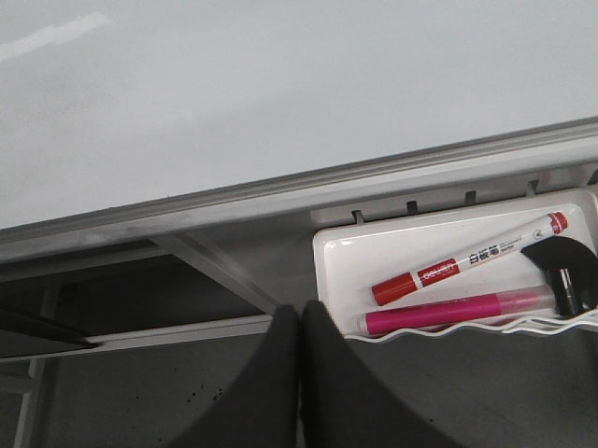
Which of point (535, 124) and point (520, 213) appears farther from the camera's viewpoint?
point (520, 213)

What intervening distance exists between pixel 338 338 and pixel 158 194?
0.162 metres

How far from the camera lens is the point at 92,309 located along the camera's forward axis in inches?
44.61

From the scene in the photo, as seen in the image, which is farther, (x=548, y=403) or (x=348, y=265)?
(x=548, y=403)

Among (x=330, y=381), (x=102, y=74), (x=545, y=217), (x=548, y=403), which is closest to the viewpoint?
(x=330, y=381)

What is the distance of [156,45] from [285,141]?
0.067 m

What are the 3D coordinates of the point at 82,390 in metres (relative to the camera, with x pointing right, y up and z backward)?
(-0.569, -0.456, -1.194)

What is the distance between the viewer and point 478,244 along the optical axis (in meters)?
0.335

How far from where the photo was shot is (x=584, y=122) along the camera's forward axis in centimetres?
18.9

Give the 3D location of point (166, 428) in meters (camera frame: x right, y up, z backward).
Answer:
(-0.322, -0.509, -1.094)

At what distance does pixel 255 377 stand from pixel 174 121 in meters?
0.158

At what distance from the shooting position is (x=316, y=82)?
0.195 metres

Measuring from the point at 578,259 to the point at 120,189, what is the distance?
0.973 ft

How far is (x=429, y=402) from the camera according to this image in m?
0.920

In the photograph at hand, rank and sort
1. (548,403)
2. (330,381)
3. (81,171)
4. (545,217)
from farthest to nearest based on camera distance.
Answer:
(548,403), (545,217), (81,171), (330,381)

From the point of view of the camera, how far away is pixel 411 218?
1.122 ft

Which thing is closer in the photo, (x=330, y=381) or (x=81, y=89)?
(x=330, y=381)

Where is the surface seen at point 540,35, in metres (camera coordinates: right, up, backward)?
(0.090, 0.068, -0.175)

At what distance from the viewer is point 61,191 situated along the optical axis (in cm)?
23.6

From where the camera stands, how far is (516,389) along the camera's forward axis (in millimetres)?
886

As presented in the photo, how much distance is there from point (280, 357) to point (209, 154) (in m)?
0.147

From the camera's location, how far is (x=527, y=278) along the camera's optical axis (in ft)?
1.063

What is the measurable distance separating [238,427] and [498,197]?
0.304m
